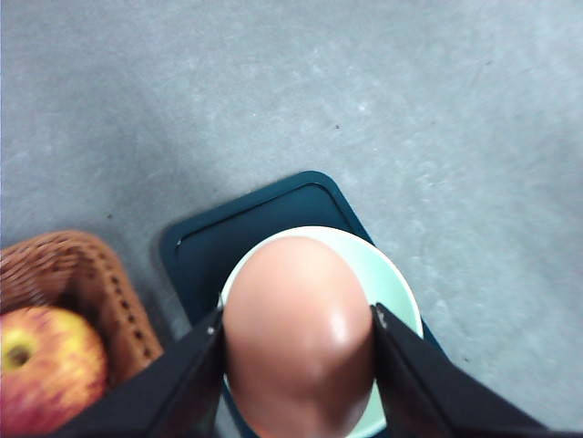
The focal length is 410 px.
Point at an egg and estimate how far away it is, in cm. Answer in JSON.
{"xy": [298, 317], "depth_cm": 10.3}
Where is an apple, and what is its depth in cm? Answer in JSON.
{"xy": [53, 353], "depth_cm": 21.8}
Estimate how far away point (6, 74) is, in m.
0.37
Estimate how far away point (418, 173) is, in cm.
41.3
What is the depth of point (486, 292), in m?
0.37
